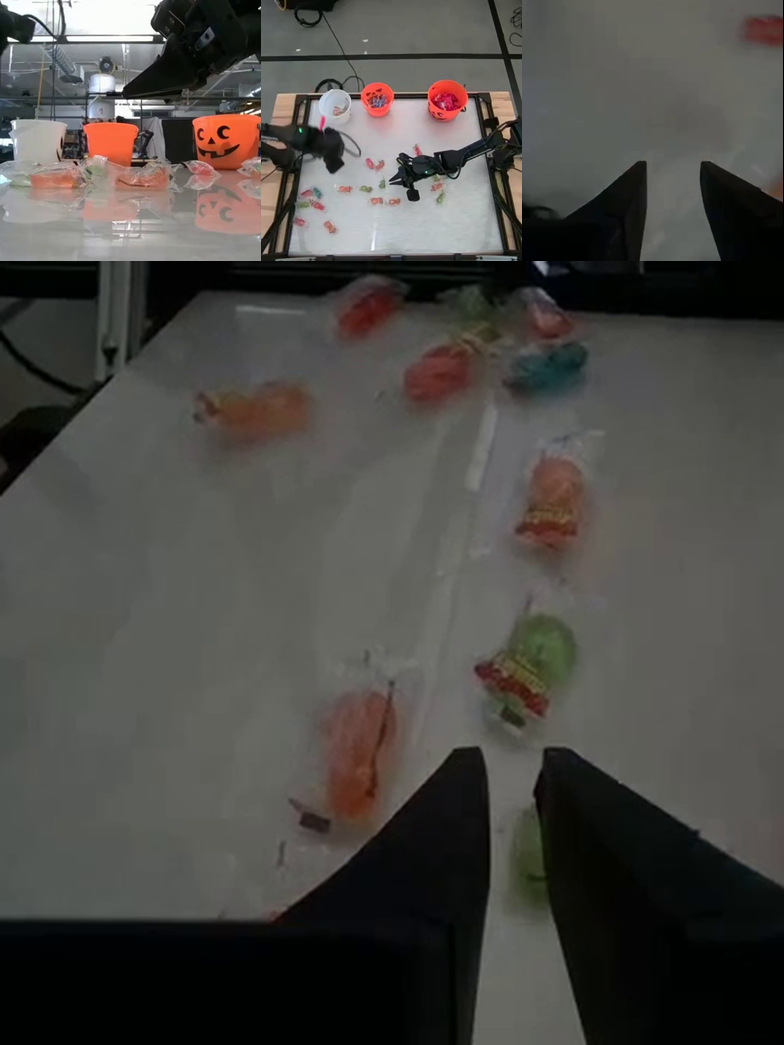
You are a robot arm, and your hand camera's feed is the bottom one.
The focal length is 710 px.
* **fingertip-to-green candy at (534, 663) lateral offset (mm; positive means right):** 18
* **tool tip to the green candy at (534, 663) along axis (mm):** 129
